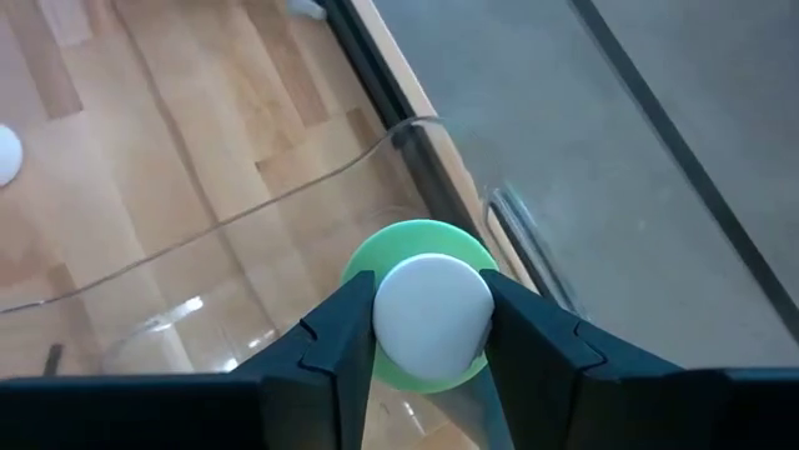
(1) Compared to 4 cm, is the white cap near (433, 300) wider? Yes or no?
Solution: No.
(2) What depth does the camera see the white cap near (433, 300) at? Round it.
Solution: 9 cm.
